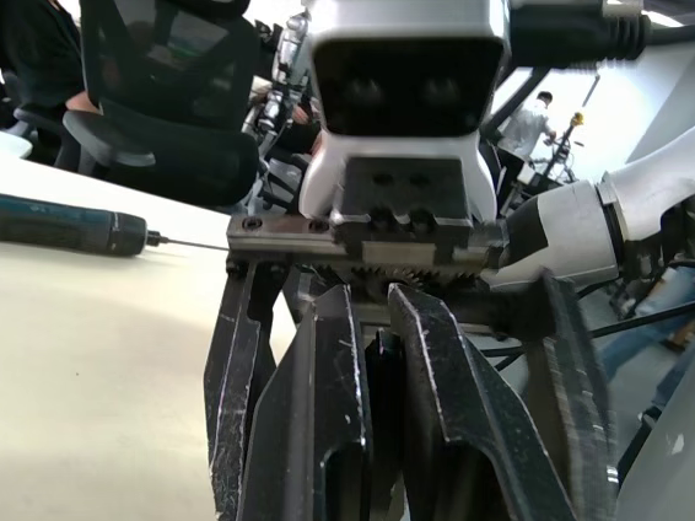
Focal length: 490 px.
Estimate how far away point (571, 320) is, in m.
0.107
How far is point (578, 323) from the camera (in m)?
0.107
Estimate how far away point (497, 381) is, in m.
0.066
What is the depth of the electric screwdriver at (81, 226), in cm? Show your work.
True size ≈ 4.0 cm
Endpoints: (78, 251), (84, 207)
Size in pixels = √((84 - 78)² + (251 - 207)²) = 44 px
Depth = focal length × true size / size in pixels = 490 × 4.0 / 44 = 44.5 cm
